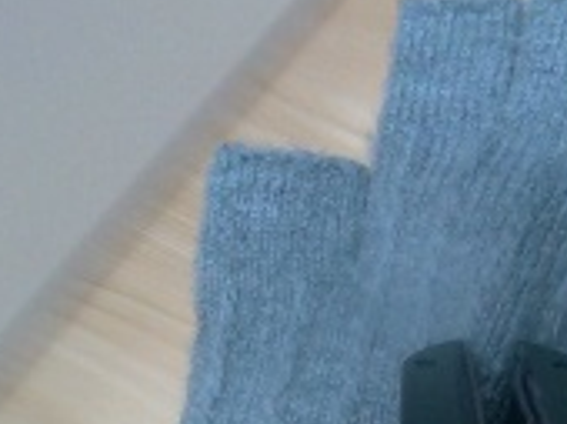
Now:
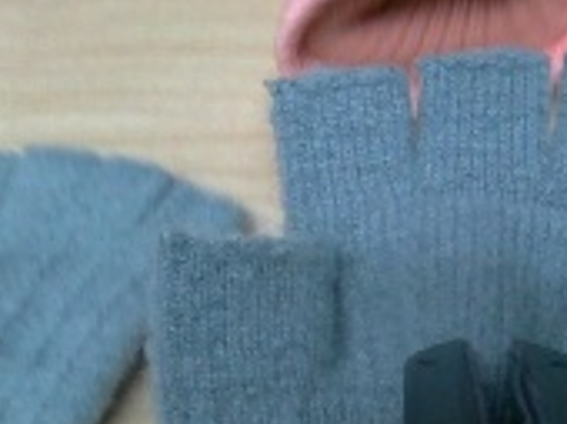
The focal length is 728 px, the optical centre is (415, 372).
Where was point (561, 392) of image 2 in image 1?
on the gripper
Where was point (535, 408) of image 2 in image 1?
on the gripper
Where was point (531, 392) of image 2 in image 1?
on the gripper
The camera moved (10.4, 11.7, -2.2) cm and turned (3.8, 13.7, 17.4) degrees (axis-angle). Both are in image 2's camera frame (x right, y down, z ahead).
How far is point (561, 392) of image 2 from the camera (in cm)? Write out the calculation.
Match in image 1: it moves with the camera, so can't triangulate
Estimated depth ≈ 8.7 cm
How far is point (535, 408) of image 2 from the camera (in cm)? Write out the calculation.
Match in image 1: it moves with the camera, so can't triangulate
Estimated depth ≈ 8.5 cm
